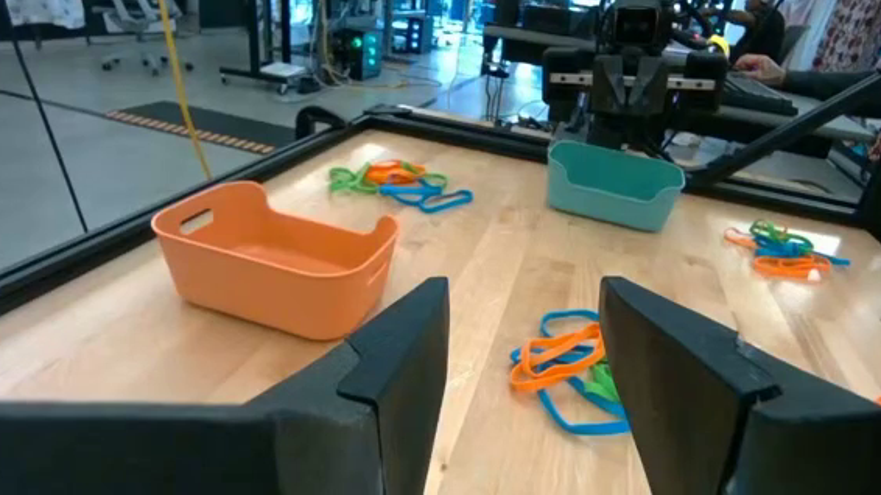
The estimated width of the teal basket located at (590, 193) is 0.141 m.
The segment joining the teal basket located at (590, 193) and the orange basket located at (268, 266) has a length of 0.364 m.
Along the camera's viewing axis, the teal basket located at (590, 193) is 0.561 m out.
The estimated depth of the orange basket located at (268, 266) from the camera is 0.304 m.
